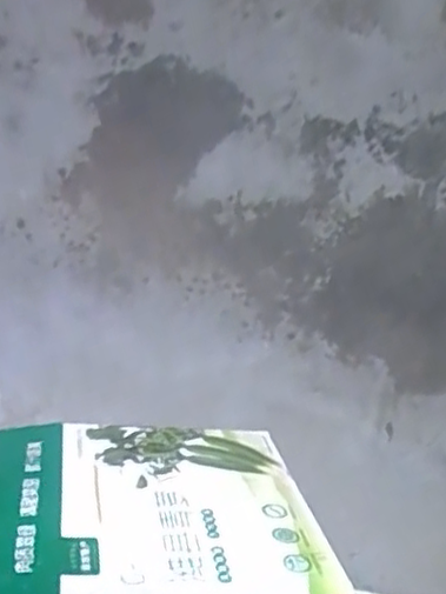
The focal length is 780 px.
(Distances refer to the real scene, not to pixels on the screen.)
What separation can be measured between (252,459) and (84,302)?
519 millimetres

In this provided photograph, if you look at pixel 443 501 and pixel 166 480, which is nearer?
pixel 166 480

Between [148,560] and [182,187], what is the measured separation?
26.62 inches

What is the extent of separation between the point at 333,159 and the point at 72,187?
1.362 feet

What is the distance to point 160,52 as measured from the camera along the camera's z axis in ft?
3.98

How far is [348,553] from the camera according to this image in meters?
1.30

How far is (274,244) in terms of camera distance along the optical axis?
1.23 meters

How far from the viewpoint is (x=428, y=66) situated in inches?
44.34

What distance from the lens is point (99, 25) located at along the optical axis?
1.22 m

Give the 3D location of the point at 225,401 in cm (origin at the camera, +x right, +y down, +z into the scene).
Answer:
(0.4, 17.6, 129.3)

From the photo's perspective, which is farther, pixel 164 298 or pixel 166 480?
pixel 164 298

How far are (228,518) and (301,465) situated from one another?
0.51 m

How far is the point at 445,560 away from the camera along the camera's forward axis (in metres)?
1.28

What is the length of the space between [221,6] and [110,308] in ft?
1.62

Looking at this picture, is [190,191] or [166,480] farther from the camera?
[190,191]

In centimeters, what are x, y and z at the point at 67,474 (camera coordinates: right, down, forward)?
(-16.9, 19.2, 82.7)

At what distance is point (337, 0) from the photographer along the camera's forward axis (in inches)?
44.89

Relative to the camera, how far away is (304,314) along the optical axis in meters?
1.24

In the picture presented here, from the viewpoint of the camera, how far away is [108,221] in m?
1.26

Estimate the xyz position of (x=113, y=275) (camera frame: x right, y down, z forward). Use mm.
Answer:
(-180, -34, 1291)

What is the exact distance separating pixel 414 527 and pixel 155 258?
0.62 meters
